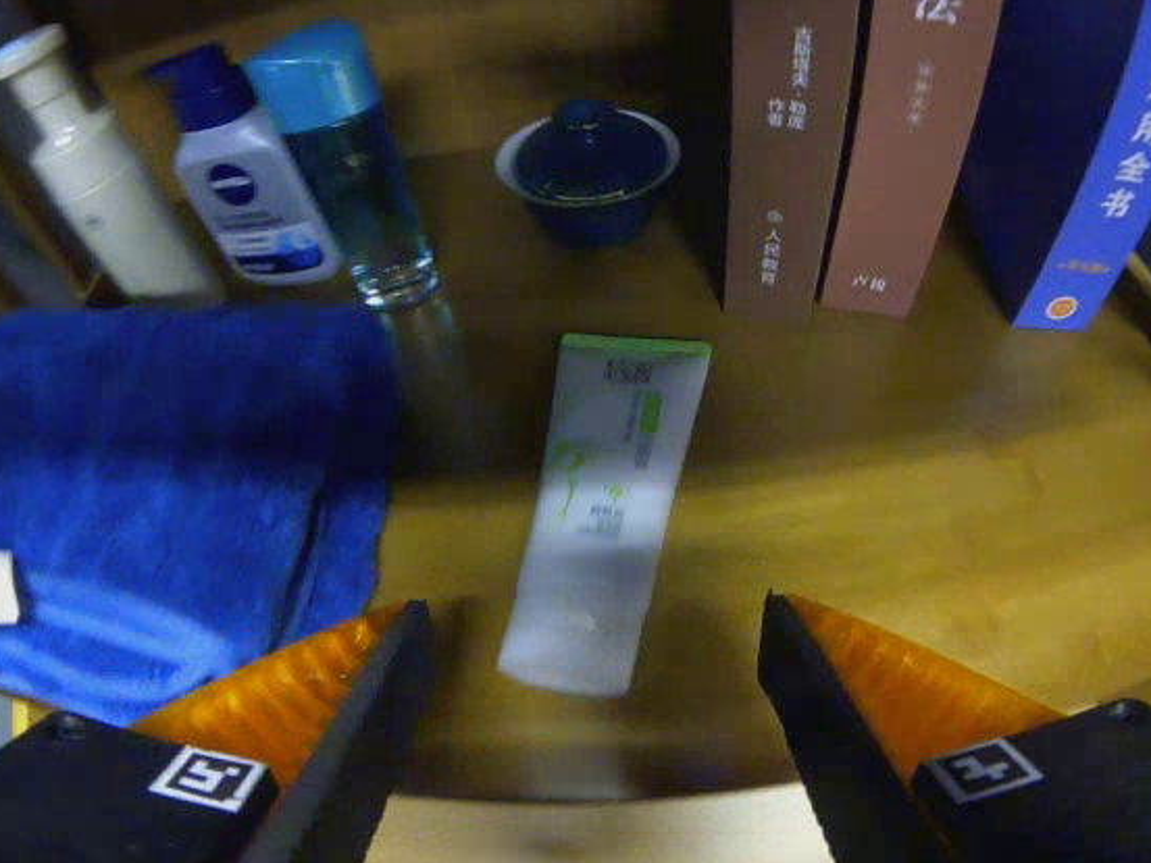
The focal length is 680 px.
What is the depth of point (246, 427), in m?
0.176
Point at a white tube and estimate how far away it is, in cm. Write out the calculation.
Location: (606, 514)
Opposite edges: (537, 499), (667, 524)
Size in pixels = √((667 - 537)² + (524 - 499)²) = 132 px
Real size ≈ 4.4 cm
Distance = focal length × real size / size in pixels = 680 × 4.4 / 132 = 22.7 cm
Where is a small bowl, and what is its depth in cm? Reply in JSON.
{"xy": [587, 169], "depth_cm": 26.2}
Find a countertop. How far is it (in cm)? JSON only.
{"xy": [1002, 504], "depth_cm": 19.9}
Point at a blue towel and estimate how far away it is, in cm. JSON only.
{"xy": [148, 495], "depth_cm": 15.7}
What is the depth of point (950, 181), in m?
0.204
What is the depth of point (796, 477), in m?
0.218
